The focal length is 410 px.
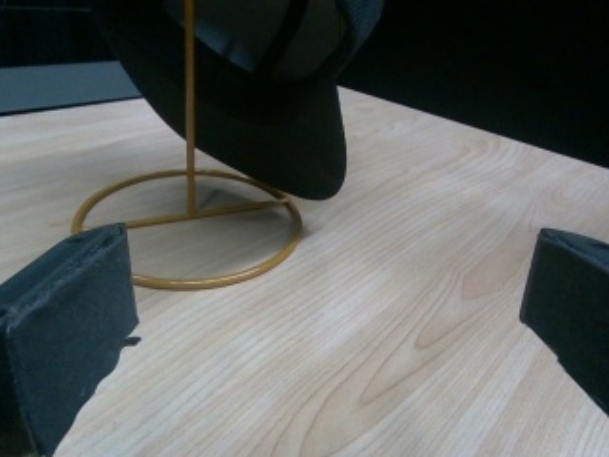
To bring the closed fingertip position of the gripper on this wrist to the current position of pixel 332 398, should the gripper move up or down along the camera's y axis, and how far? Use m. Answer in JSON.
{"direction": "down", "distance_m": 0.069}

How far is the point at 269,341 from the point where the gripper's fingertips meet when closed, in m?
0.111

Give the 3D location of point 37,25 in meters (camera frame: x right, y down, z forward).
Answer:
(-1.053, -0.798, 1.576)

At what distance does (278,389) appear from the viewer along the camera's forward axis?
0.613ft

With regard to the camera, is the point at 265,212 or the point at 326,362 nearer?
the point at 326,362

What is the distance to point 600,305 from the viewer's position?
0.243 feet

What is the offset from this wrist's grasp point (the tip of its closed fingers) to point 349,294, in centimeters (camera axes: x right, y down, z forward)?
(2.1, 3.2, 13.6)

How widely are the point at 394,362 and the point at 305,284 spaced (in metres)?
0.071

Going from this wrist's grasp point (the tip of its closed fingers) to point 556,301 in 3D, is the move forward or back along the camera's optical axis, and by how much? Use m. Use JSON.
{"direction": "back", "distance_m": 0.030}

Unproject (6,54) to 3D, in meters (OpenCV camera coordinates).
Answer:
(-1.149, -0.672, 1.540)

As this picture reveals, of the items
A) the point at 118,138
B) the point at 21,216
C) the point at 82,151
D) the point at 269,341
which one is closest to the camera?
the point at 269,341

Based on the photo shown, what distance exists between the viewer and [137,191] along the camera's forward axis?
0.328 metres

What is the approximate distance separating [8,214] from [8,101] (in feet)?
5.064

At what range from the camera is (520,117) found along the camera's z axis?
643 millimetres

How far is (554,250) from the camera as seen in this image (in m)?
0.084

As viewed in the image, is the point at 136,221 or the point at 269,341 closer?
the point at 269,341

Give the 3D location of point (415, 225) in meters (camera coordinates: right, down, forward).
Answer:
(0.088, -0.002, 0.331)

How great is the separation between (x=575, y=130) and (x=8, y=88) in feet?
5.669

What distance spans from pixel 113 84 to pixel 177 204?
5.487 feet

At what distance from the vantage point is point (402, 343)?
8.63 inches

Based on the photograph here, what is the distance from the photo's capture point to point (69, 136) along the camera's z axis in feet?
1.351

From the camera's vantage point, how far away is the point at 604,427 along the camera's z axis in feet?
0.621

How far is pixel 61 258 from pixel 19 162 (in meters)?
0.355

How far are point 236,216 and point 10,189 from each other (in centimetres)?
17.8

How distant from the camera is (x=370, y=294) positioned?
25.2cm

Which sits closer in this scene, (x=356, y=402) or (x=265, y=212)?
(x=356, y=402)

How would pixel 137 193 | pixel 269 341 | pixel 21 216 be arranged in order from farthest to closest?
pixel 137 193, pixel 21 216, pixel 269 341
